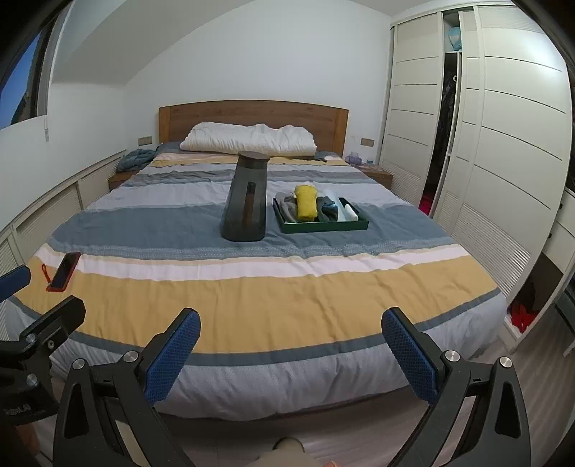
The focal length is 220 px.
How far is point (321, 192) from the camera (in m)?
1.037
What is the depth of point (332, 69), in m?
1.716
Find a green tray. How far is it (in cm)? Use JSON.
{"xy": [288, 227], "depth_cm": 68.4}
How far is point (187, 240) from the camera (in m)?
0.598
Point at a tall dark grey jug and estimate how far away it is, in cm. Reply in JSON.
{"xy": [244, 211], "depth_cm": 56.3}
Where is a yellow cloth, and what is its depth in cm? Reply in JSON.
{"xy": [306, 193], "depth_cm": 75.9}
